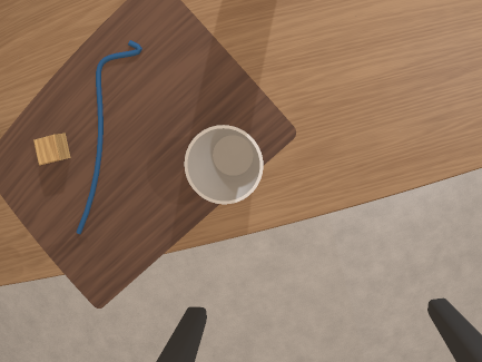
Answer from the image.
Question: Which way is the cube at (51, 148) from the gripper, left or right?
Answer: Should be left.

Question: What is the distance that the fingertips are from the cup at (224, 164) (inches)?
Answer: The gap is 14 inches.

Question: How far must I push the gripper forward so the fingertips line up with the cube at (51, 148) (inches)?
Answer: I'd say 13 inches.

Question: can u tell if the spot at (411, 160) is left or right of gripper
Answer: The spot at (411, 160)? right.

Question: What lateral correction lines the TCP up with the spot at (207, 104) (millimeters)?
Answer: 94 millimeters to the left, roughly.

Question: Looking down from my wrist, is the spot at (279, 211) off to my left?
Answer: yes

